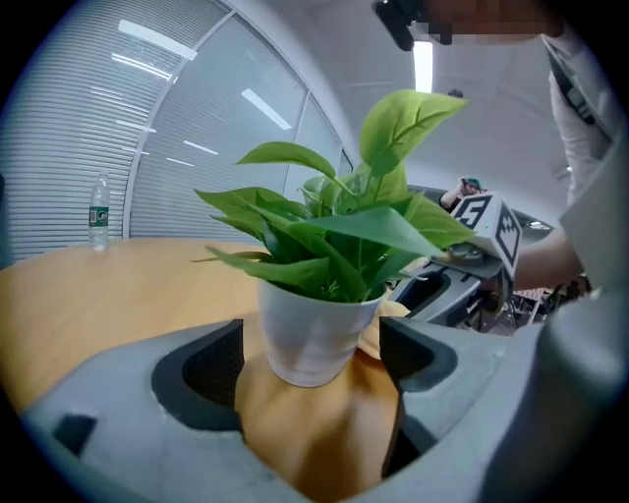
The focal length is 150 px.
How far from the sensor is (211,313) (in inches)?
6.83

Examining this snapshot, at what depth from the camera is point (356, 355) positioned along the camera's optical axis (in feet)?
0.52

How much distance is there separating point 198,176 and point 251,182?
0.39 metres

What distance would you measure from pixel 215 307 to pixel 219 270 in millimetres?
159

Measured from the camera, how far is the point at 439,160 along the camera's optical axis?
2342 mm

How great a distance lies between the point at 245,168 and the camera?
92.3 cm

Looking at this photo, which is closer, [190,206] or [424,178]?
[190,206]

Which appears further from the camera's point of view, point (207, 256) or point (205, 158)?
point (205, 158)

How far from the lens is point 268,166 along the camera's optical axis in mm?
1100

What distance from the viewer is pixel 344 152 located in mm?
2467

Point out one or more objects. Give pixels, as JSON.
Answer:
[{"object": "white flower pot", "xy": [315, 334]}]

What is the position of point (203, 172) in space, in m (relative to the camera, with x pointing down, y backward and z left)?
(-0.441, -0.688, 0.648)

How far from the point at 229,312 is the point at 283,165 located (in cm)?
136.0

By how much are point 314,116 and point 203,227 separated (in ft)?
5.72

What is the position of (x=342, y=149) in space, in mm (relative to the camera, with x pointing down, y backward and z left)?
(-1757, -2344, -483)

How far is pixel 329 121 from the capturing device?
66.51 inches

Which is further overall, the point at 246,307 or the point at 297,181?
the point at 297,181

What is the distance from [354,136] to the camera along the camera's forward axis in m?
2.61
